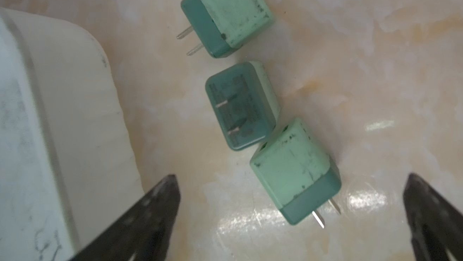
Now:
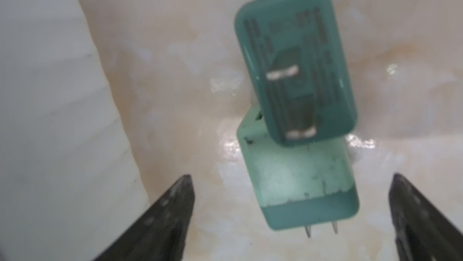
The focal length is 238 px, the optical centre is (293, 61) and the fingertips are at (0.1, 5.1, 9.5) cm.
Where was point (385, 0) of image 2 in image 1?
[295, 57]
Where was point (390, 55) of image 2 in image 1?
[306, 89]
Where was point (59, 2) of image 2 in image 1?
[103, 81]
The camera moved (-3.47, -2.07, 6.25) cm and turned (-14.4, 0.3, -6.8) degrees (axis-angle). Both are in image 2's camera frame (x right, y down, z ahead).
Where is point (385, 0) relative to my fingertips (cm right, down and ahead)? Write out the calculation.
Match in image 1: (295, 57)
Lens distortion: small
Without the rotation = (295, 57) rotated by (14.4, -0.3, 6.8) degrees = (298, -4)
Disparity in x = 298 - 385 = -87 px
Pixels from centre = 298 - 293 = 5 px
Depth = (focal length * move right - pixels from centre * move ahead) / disparity = (238 * (-3.47) - 5 * 6.25) / (-87) = (-825.86 - 31.25) / (-87) = -857.11 / (-87) = 9.9 cm
Right of the camera = (x - centre x) * depth / focal length = (385 - 293) * 9.9 / 238 = 3.8 cm
Down from the camera = (y - centre y) * depth / focal length = (0 - 61) * 9.9 / 238 = -2.5 cm
From the fingertips = (right, down, depth) - fingertips = (3.8, -2.5, 9.9) - (0.1, 5.1, 9.5) = (3.7, -7.6, 0.4) cm
Between the fingers? no
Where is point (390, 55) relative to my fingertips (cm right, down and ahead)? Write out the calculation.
Match in image 1: (306, 89)
Lens distortion: small
Without the rotation = (306, 89) rotated by (14.4, -0.3, 6.8) degrees = (305, 30)
Disparity in x = 305 - 390 = -85 px
Pixels from centre = 305 - 293 = 12 px
Depth = (focal length * move right - pixels from centre * move ahead) / disparity = (238 * (-3.47) - 12 * 6.25) / (-85) = (-825.86 - 75) / (-85) = -900.86 / (-85) = 10.6 cm
Right of the camera = (x - centre x) * depth / focal length = (390 - 293) * 10.6 / 238 = 4.3 cm
Down from the camera = (y - centre y) * depth / focal length = (55 - 61) * 10.6 / 238 = -0.3 cm
From the fingertips = (right, down, depth) - fingertips = (4.3, -0.3, 10.6) - (0.1, 5.1, 9.5) = (4.2, -5.4, 1.1) cm
Between the fingers? no
